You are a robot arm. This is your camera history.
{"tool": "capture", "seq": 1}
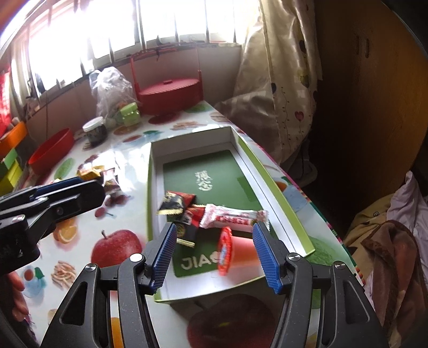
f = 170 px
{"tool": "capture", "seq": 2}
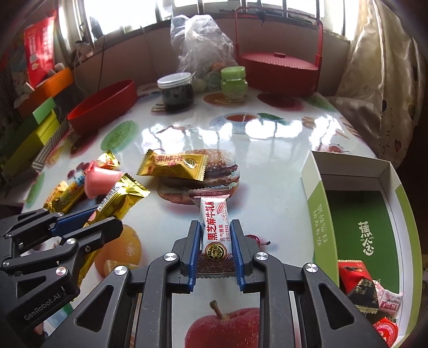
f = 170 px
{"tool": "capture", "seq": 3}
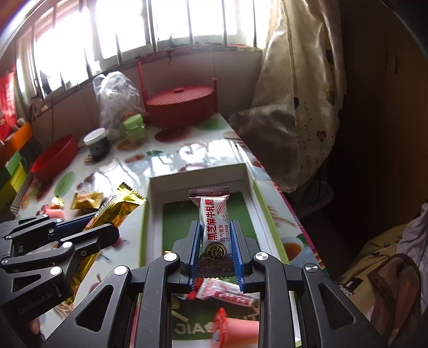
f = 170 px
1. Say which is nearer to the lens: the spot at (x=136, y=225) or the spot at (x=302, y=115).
the spot at (x=136, y=225)
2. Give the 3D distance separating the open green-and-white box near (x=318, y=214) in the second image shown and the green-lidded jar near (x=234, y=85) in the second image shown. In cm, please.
~27.2 centimetres
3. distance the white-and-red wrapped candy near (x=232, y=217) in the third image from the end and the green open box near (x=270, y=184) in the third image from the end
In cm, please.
~6.1 centimetres
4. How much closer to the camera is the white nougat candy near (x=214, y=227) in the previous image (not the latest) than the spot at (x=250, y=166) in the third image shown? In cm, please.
18.0 centimetres
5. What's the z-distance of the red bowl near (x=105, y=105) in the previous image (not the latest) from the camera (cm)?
~27.7 centimetres
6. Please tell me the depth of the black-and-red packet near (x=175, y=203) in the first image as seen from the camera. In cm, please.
~16.8 centimetres
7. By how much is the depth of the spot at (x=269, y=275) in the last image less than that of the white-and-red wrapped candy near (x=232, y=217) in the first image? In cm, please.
10.8 centimetres
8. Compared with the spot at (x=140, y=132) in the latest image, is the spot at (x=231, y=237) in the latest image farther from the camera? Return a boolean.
false
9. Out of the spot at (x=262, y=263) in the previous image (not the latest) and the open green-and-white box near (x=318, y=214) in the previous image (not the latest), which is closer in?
the spot at (x=262, y=263) in the previous image (not the latest)
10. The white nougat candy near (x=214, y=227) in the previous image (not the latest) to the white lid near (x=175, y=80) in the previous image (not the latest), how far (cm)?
~27.7 centimetres
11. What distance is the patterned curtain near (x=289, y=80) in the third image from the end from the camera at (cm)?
~49.2 centimetres
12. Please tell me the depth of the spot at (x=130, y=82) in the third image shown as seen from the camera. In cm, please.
~39.9 centimetres
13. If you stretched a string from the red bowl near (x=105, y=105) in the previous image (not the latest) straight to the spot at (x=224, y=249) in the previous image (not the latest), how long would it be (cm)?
~37.3 centimetres
